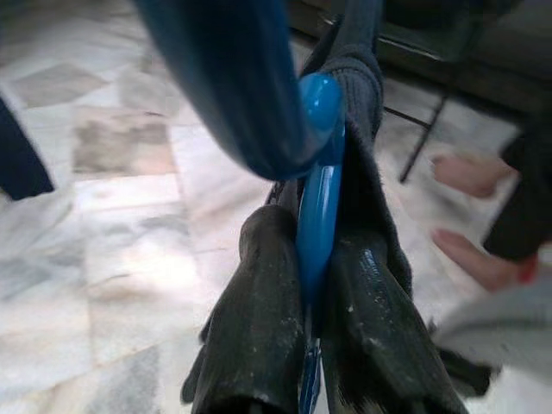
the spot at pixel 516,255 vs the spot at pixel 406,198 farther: spot at pixel 406,198
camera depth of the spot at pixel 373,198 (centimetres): 9.0
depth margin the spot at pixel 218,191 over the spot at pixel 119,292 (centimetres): 19.1
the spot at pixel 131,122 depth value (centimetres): 118.0
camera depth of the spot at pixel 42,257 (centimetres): 87.8
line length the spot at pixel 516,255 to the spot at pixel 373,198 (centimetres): 85.5
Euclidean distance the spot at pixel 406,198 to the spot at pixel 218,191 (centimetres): 57.2
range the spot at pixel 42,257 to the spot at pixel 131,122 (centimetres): 52.1
